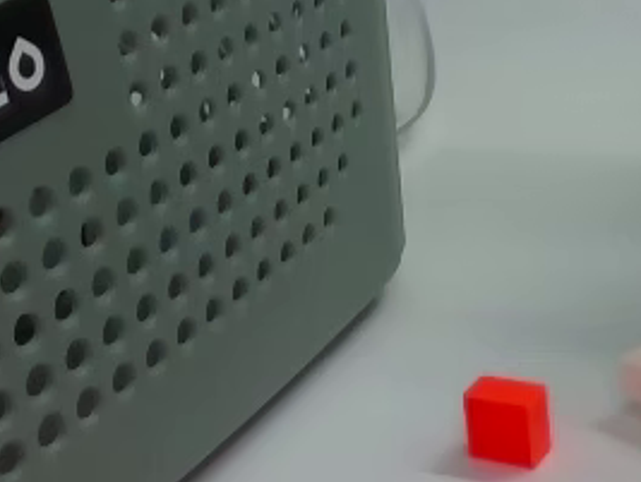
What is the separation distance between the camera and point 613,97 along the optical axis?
0.53 meters

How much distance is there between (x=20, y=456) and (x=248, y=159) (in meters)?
0.08

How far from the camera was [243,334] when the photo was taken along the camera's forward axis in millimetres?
319

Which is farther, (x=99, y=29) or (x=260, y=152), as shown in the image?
(x=260, y=152)

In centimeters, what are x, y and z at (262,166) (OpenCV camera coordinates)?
(-1.3, -1.6, 32.0)

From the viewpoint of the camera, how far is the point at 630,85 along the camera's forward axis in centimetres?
53.7

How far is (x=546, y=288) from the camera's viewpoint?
0.39m

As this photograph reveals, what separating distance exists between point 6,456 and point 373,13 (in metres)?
0.15

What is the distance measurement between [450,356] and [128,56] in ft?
0.41

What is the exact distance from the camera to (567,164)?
472 millimetres

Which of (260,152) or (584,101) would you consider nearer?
(260,152)

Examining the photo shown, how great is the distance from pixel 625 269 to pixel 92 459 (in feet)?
0.56

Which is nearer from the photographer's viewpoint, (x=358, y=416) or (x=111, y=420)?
(x=111, y=420)

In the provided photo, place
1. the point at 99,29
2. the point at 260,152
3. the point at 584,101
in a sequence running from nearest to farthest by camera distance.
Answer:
the point at 99,29 < the point at 260,152 < the point at 584,101

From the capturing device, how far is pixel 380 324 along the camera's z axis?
1.247 feet

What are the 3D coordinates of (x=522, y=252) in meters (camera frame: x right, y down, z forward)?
(0.057, 0.003, 0.411)

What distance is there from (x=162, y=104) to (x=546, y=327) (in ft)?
0.42

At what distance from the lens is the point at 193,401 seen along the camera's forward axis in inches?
12.04

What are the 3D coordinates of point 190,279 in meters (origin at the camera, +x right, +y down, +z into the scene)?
(-0.026, 0.008, 0.300)

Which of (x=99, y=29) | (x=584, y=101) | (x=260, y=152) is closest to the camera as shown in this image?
(x=99, y=29)

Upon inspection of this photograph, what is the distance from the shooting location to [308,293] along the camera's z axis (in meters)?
0.34

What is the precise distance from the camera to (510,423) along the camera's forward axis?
1.006ft

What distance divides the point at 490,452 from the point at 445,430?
0.058ft
